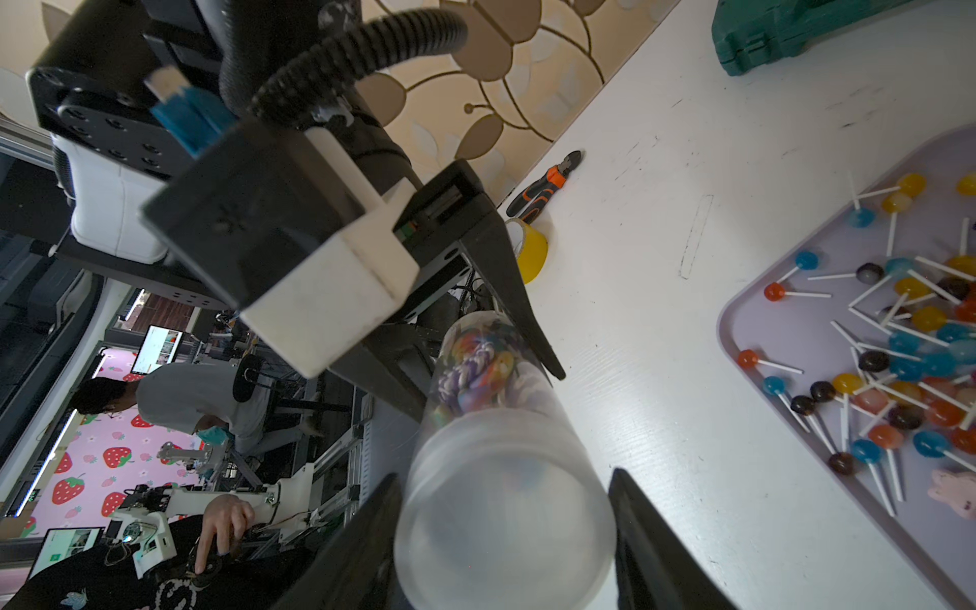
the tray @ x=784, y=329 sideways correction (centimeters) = right: 23
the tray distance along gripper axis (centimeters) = 18
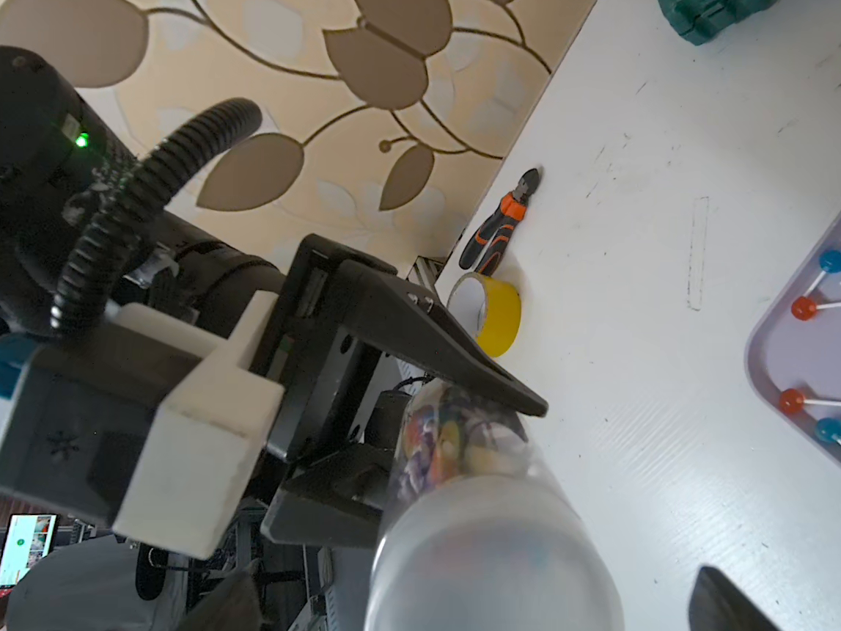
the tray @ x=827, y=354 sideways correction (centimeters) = right: 23
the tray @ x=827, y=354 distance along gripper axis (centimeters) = 21
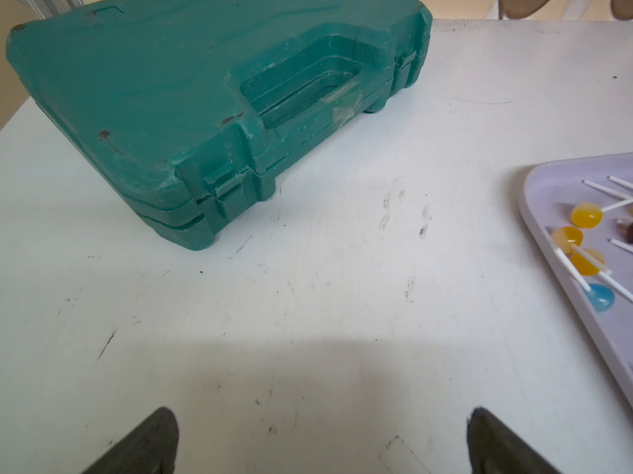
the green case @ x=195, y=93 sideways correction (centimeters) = left: 7
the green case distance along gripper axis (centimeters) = 11
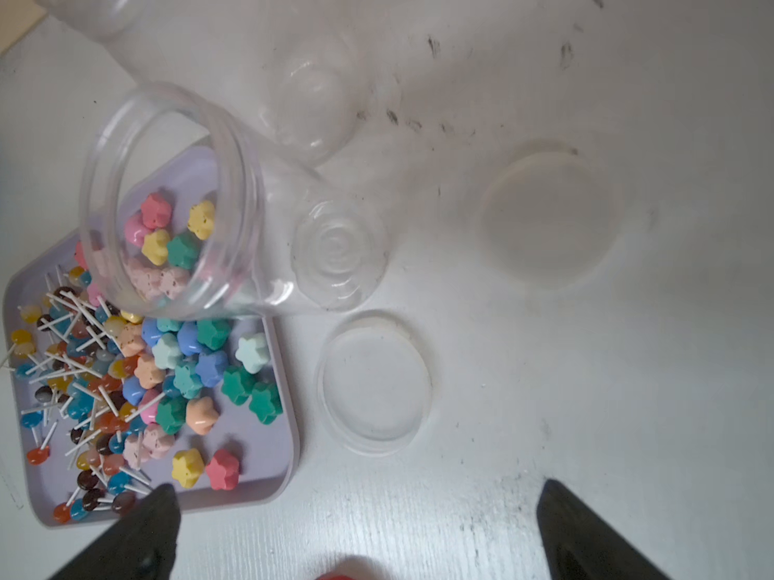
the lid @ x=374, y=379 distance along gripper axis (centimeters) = 10
